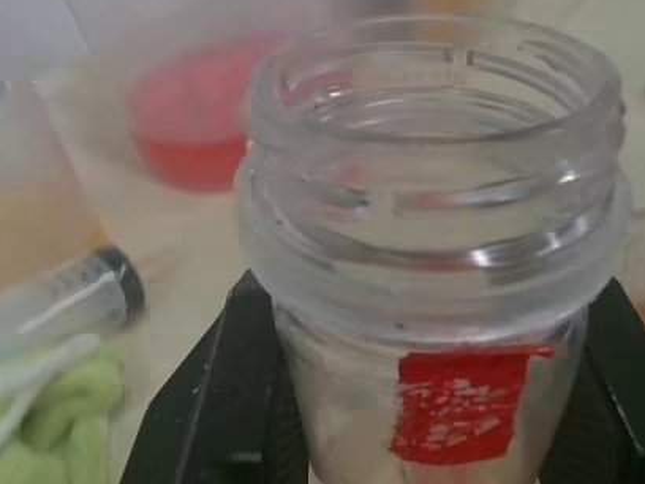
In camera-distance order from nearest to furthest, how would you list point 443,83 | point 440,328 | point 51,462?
point 440,328 < point 443,83 < point 51,462

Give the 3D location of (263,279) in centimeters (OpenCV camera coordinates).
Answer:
(-0.6, 0.4, 6.6)

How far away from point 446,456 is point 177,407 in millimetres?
27

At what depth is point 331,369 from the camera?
0.063m

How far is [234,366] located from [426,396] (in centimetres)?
1.9

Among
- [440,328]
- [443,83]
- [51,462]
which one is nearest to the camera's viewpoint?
[440,328]

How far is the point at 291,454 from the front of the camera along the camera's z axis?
0.066 metres

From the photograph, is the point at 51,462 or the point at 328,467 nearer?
the point at 328,467

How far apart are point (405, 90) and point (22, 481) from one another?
25.0 cm

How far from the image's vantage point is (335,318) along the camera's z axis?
2.39 inches

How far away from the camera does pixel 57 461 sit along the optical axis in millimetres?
273

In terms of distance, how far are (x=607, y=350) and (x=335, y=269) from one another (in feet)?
0.094

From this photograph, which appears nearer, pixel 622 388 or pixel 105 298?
pixel 622 388

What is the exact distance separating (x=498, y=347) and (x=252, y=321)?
2.6 cm

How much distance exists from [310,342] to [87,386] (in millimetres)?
261

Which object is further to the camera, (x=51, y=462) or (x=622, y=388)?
(x=51, y=462)

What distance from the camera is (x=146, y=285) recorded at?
38.7 cm

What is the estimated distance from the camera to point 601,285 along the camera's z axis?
6.4cm

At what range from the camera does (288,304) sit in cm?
6.4

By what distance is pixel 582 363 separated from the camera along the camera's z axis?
2.49 inches

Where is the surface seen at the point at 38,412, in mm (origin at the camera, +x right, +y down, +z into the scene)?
(-121, 73, 278)

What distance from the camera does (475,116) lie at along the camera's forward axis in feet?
0.245

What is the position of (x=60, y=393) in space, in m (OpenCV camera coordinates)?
(-0.116, 0.067, 0.287)
